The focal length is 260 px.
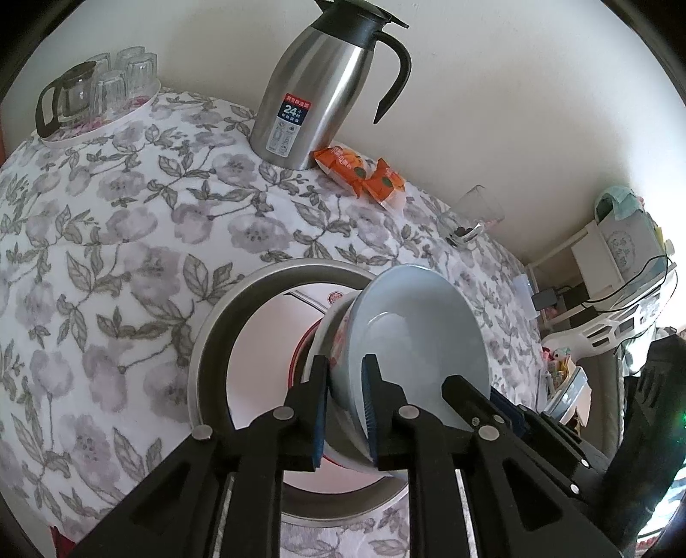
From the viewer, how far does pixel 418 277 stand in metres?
0.144

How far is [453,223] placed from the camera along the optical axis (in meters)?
0.440

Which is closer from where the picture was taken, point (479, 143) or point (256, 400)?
point (256, 400)

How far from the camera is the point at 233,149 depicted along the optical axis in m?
0.327

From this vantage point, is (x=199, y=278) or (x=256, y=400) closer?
(x=256, y=400)

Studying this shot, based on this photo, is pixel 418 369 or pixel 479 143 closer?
pixel 418 369

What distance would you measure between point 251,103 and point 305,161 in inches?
8.51

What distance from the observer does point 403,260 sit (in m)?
0.386

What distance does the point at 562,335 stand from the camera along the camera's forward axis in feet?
1.598

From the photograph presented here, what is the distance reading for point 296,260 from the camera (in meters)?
0.225

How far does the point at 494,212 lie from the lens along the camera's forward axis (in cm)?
41.6

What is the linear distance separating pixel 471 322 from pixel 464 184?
49.9 centimetres

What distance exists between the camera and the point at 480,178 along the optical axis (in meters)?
0.498

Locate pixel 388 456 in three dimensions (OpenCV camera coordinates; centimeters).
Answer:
(1.3, 4.5, 6.3)

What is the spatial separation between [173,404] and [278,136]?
34.4cm

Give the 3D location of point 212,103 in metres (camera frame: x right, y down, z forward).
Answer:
(-0.241, -0.358, 0.351)

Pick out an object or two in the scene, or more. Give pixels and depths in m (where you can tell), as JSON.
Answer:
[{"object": "table", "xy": [107, 223]}, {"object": "metal basin", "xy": [215, 344], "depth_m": 0.169}]

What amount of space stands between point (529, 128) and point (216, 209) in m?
0.598
